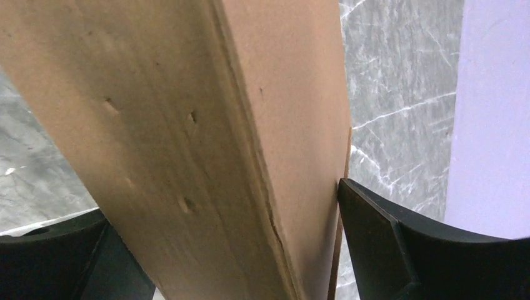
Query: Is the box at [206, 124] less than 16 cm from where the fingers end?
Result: yep
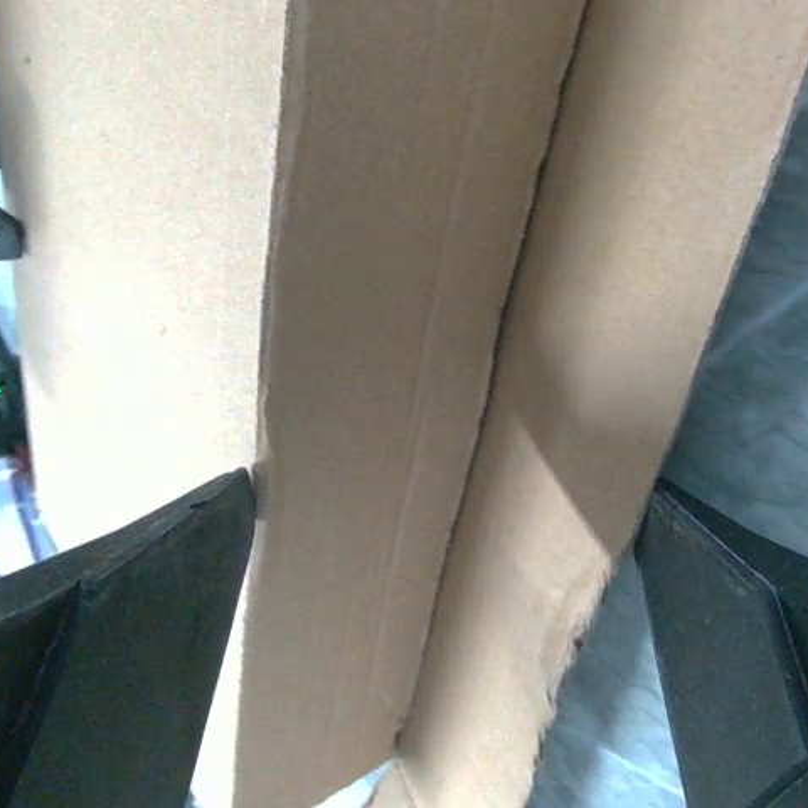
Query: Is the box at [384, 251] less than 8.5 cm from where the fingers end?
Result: yep
